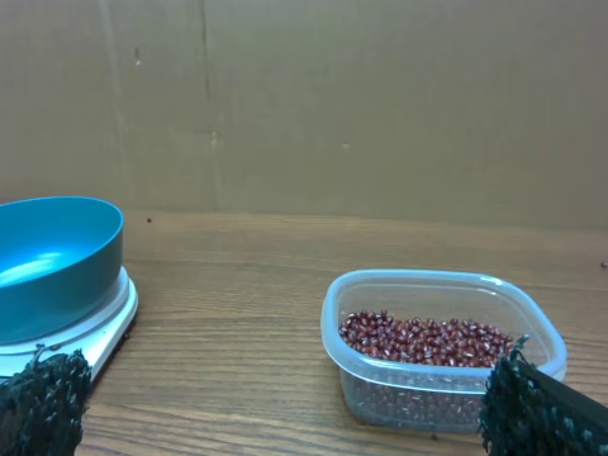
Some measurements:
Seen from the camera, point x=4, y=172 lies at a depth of 64.0 cm.
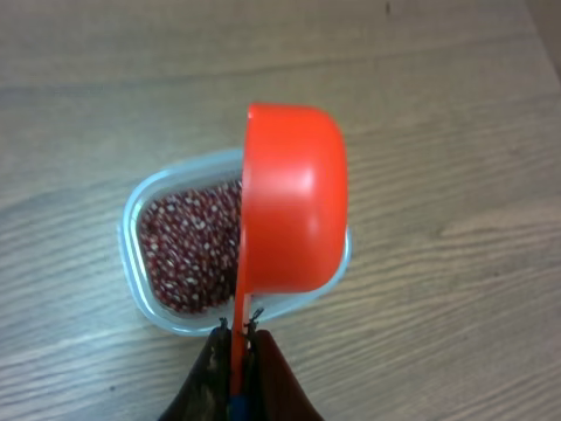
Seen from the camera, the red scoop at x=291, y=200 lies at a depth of 9.7 cm.
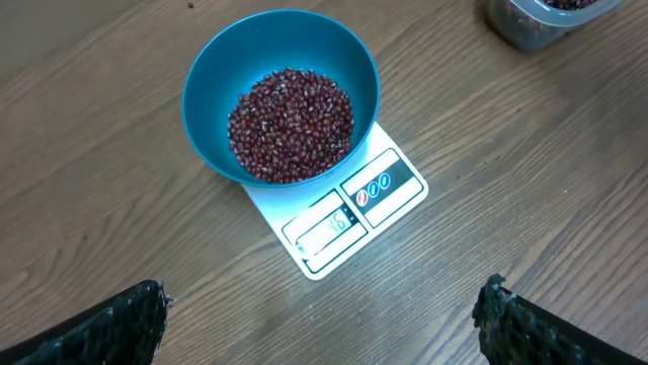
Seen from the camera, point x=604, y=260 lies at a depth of 31.9 cm.
